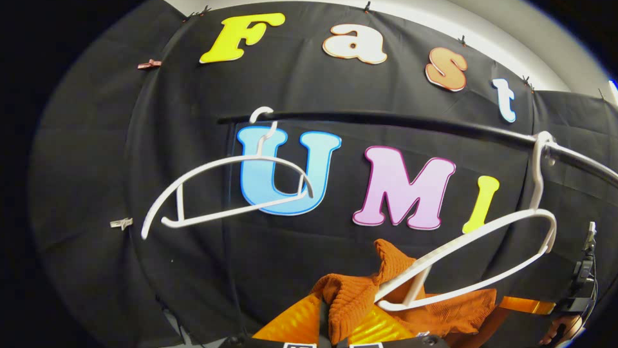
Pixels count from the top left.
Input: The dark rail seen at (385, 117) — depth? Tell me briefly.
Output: Close to 21.0 centimeters.
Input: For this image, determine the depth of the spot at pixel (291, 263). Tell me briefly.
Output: Maybe 70.4 centimeters.
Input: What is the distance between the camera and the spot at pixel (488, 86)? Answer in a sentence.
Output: Its depth is about 59.4 centimeters.
